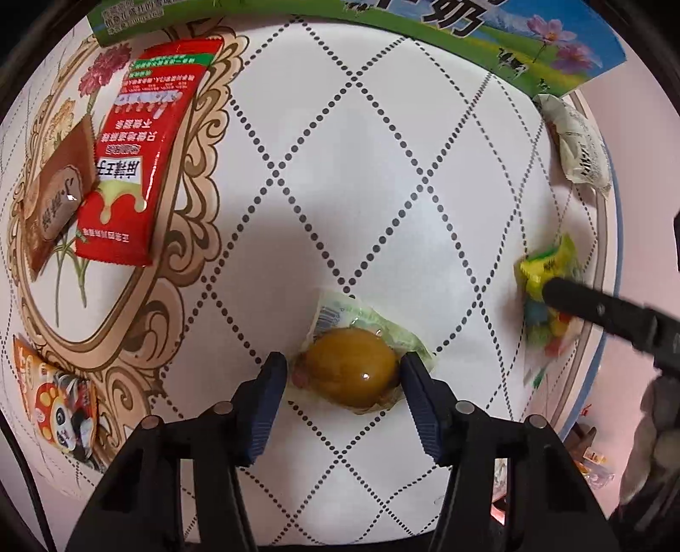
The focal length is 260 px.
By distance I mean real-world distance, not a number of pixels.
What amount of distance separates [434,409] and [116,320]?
161mm

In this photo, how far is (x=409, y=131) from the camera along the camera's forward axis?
4.38 inches

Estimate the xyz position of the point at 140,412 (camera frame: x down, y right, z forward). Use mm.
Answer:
(78, -122, 111)

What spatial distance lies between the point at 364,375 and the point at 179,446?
74 millimetres

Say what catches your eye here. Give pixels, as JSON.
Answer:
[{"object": "brown sachet", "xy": [55, 199]}, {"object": "round table", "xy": [382, 169]}, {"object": "vacuum-packed egg", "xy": [350, 367]}, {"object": "milk carton", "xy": [488, 38]}]

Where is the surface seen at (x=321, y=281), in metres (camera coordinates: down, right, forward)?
(-0.002, -0.008, 0.120)

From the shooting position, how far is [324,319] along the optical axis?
0.390ft

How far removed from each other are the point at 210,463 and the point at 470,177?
16.5 centimetres

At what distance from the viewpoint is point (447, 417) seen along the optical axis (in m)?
0.07

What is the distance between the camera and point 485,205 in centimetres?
12.6

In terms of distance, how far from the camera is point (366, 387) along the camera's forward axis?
0.10m

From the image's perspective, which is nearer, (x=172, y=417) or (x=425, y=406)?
(x=425, y=406)

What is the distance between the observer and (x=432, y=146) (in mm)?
115

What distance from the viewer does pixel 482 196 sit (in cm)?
12.5

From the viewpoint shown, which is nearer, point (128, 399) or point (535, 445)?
point (535, 445)

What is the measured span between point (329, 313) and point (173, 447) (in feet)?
0.28

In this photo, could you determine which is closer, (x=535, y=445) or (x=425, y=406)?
(x=535, y=445)

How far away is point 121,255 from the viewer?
0.337ft
